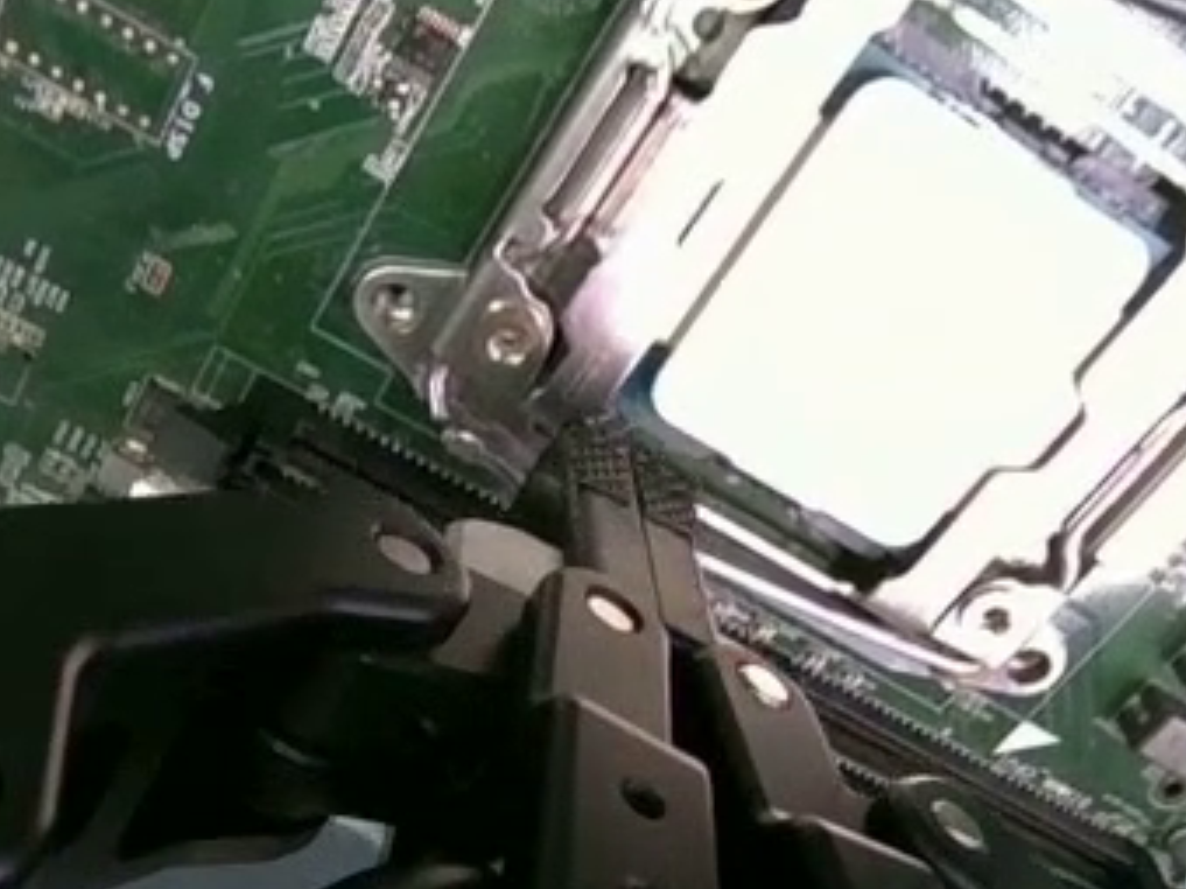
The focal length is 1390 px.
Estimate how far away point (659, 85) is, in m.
0.14
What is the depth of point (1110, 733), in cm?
18.6
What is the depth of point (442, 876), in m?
0.09
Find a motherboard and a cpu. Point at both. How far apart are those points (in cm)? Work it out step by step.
Motherboard: pixel (78, 61), depth ≈ 14.5 cm
Cpu: pixel (914, 306), depth ≈ 14.8 cm
Difference in the image plane ≈ 9.2 cm
Depth difference = 14.8 - 14.5 = 0.3 cm
Total distance = √(difference in the image plane² + depth difference²) = √(9.2² + 0.3²) = 9.2 cm
